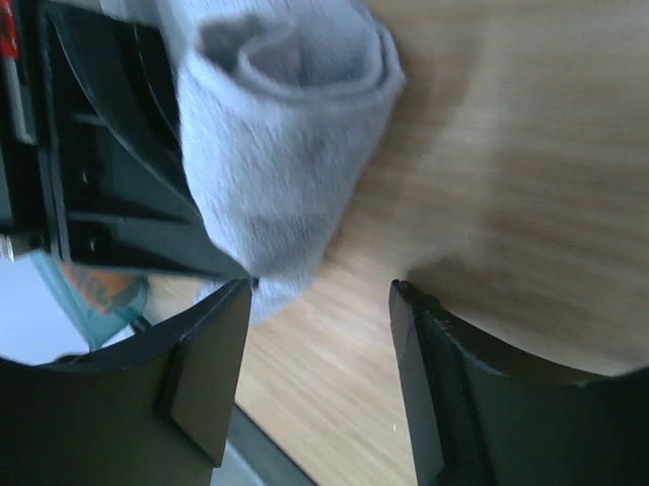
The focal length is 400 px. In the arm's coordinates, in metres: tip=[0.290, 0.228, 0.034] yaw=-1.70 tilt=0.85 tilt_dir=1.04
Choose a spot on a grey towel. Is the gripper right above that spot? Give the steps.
Grey towel: pixel (291, 51)
Spot straight below the gripper: (360, 265)
Error right in the image: about -0.011 m
Error up in the image: about 0.080 m
Image right, in the arm's axes = (cos(yaw), sin(yaw)) = (cos(-1.70), sin(-1.70)) = (-0.129, -0.992)
Image up, in the arm's axes = (-sin(yaw), cos(yaw)) = (0.992, -0.129)
Move = error right * image right + error up * image up = -0.011 * (-0.129, -0.992) + 0.080 * (0.992, -0.129) = (0.081, 0.001) m
Target = tip + move = (0.290, 0.228) + (0.081, 0.001) = (0.371, 0.229) m
Length of the move = sqrt(0.081^2 + 0.001^2) = 0.081 m
Lined up (within 0.02 m)? 0.081 >= 0.02, so no
